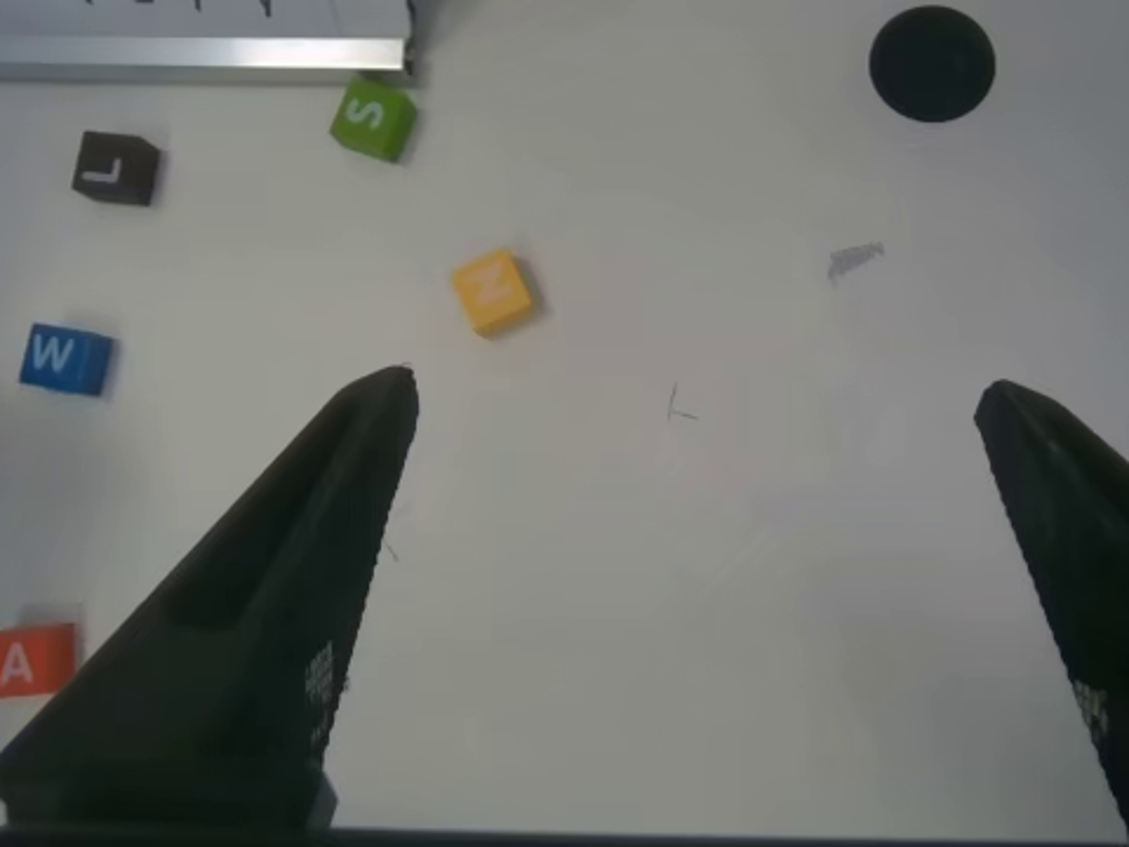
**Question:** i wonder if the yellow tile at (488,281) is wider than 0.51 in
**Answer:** yes

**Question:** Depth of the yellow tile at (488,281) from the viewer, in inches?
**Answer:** Approximately 13.5 in.

